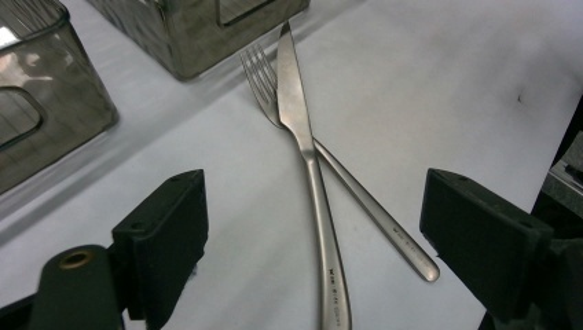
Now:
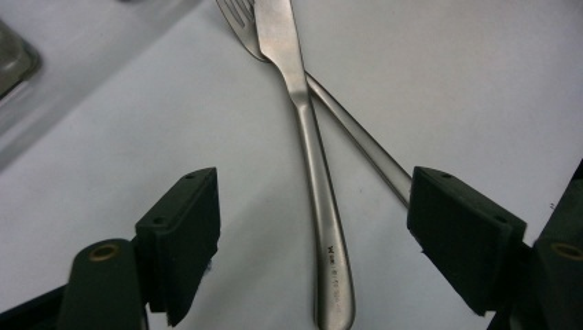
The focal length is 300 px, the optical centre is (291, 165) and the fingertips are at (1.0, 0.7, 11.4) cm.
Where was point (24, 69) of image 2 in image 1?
[106, 123]
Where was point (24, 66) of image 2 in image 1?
[106, 121]
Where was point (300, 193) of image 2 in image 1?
[307, 227]
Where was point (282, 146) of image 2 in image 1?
[294, 190]
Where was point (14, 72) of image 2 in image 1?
[101, 124]
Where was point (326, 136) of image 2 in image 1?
[328, 186]
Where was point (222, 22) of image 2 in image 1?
[252, 100]
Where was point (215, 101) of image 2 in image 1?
[243, 154]
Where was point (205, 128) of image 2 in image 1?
[234, 173]
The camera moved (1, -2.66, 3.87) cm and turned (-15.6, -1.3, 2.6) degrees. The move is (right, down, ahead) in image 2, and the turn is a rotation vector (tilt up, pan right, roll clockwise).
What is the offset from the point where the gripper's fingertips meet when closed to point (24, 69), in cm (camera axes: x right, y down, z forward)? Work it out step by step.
Same point in image 1: (106, 123)
Lens distortion: small
Corrected for the turn = (106, 123) rotated by (15.6, 1.3, -2.6) degrees = (98, 45)
Parallax in x = 98 − 24 = 74 px
Pixels from centre = 98 − 291 = -193 px
Depth = (focal length × move right − pixels from centre × move ahead) ÷ parallax = (300 × 1 − (-193) × 3.87) ÷ 74 = (300 − (-746.91)) ÷ 74 = 1046.91 ÷ 74 = 14.1 cm
Right of the camera ≈ -12.7 cm
Down from the camera ≈ -4.6 cm
From the fingertips = (right, down, depth) − fingertips = (-12.7, -4.6, 14.1) − (1.0, 0.7, 11.4) = (-13.7, -5.3, 2.7) cm
Is that point where the fingertips would close? no
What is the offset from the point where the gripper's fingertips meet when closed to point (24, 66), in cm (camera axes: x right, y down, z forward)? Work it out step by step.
Same point in image 1: (106, 121)
Lens distortion: small
Corrected for the turn = (106, 121) rotated by (15.6, 1.3, -2.6) degrees = (98, 42)
Parallax in x = 98 − 24 = 74 px
Pixels from centre = 98 − 291 = -193 px
Depth = (focal length × move right − pixels from centre × move ahead) ÷ parallax = (300 × 1 − (-193) × 3.87) ÷ 74 = (300 − (-746.91)) ÷ 74 = 1046.91 ÷ 74 = 14.1 cm
Right of the camera ≈ -12.7 cm
Down from the camera ≈ -4.7 cm
From the fingertips = (right, down, depth) − fingertips = (-12.7, -4.7, 14.1) − (1.0, 0.7, 11.4) = (-13.7, -5.4, 2.7) cm
Is that point where the fingertips would close? no
